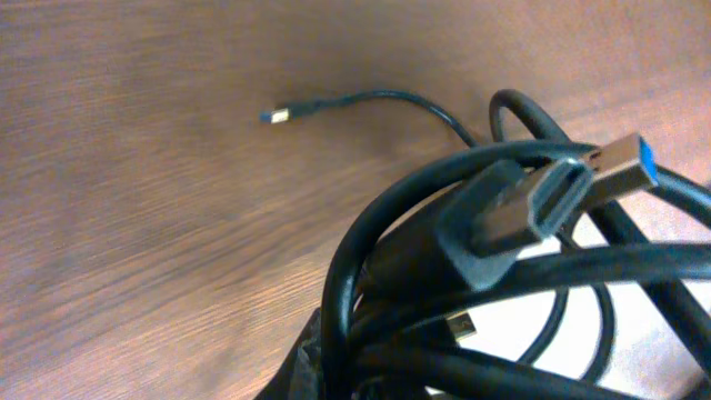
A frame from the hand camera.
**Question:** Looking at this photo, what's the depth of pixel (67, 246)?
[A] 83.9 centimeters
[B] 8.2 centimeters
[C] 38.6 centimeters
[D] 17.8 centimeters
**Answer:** D

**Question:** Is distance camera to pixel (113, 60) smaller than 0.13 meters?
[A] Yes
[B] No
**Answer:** B

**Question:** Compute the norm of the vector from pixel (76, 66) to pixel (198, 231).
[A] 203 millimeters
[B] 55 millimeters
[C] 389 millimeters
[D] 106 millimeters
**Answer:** D

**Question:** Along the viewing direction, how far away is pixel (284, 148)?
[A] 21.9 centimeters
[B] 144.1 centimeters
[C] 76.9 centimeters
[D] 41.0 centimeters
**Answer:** A

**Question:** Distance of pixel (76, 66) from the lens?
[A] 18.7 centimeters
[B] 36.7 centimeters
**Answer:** A

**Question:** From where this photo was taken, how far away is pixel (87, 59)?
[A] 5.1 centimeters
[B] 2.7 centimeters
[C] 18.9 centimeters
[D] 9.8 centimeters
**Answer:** C

